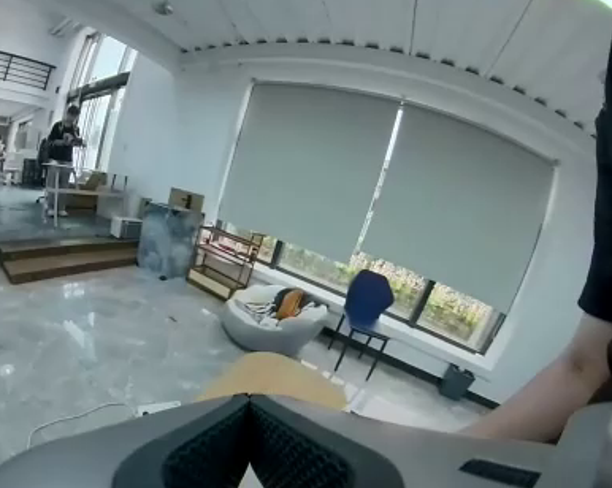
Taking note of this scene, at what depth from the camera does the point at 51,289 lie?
128.2 cm

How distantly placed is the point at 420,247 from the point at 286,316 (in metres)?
1.554

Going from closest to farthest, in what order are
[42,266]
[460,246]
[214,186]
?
[42,266]
[460,246]
[214,186]

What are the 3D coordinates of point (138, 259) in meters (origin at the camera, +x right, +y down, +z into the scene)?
(-1.988, 0.131, 2.411)

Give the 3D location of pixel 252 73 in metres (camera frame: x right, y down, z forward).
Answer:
(-0.558, -2.182, 2.724)

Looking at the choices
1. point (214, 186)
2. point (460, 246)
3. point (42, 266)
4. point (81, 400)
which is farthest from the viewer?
point (214, 186)

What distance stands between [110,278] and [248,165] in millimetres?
2064

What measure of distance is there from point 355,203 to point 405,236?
61.0 centimetres

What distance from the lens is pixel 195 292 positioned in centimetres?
233.8

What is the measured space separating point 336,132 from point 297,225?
3.685 feet

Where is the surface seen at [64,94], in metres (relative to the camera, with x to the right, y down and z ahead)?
(-5.976, -4.427, 3.891)

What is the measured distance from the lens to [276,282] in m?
2.564

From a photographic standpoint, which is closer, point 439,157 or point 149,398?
point 149,398

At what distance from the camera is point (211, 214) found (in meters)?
2.870

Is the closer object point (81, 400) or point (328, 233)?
point (81, 400)

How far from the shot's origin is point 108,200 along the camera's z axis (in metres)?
3.019

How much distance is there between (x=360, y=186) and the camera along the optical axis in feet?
8.499

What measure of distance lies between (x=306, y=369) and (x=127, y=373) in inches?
40.56

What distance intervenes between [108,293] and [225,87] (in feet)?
9.297

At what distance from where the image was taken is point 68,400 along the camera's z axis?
62.7 cm

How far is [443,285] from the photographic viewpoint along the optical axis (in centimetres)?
249.2

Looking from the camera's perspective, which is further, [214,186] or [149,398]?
[214,186]

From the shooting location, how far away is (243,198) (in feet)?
9.508
